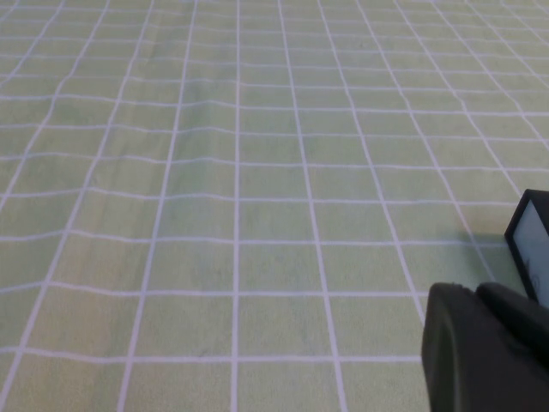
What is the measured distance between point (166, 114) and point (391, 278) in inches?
8.93

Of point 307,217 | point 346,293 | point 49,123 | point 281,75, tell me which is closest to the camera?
point 346,293

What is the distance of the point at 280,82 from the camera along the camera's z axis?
47.0 centimetres

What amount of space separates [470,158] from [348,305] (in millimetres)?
183

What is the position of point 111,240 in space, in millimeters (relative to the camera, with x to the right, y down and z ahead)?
(-93, 16, 304)

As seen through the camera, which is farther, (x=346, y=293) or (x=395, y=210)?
(x=395, y=210)

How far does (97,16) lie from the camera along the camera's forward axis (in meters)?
0.56

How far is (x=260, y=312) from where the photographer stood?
0.886 ft

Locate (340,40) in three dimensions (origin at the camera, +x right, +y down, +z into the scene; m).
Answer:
(0.073, -0.182, 0.551)

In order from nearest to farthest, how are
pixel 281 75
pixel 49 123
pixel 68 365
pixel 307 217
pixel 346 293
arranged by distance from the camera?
1. pixel 68 365
2. pixel 346 293
3. pixel 307 217
4. pixel 49 123
5. pixel 281 75

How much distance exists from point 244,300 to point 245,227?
5.8 centimetres

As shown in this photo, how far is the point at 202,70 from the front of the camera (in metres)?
0.48

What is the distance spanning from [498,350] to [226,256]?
8.60 inches

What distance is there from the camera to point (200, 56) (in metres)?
0.50

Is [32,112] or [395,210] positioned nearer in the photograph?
[395,210]

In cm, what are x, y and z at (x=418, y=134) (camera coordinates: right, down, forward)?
(11.7, -6.3, 41.5)

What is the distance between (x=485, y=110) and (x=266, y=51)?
8.49 inches

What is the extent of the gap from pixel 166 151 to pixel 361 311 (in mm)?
187

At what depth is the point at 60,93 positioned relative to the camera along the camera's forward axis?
431 mm

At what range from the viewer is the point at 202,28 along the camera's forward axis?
1.814 ft

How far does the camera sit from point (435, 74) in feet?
1.65

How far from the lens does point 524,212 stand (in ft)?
1.01

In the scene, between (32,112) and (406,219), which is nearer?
(406,219)
